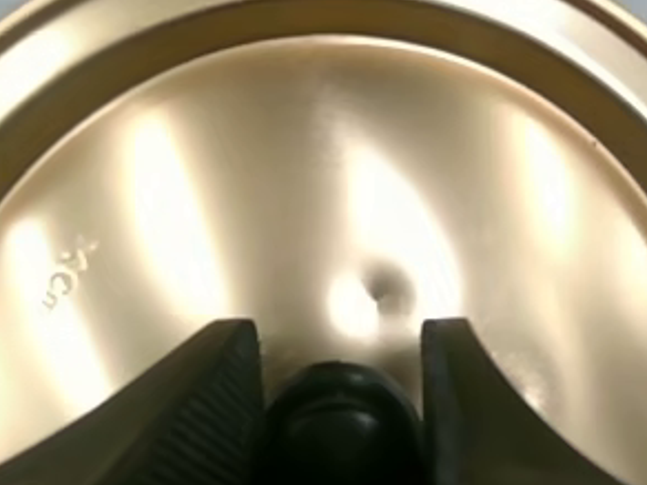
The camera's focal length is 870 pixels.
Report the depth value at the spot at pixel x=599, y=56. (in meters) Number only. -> 0.148
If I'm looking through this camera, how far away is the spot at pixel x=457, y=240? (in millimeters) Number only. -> 153
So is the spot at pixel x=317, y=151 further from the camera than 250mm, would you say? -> no
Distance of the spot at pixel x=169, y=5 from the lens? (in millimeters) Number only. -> 152
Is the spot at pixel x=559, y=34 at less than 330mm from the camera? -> yes
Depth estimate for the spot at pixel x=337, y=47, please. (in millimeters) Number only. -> 157
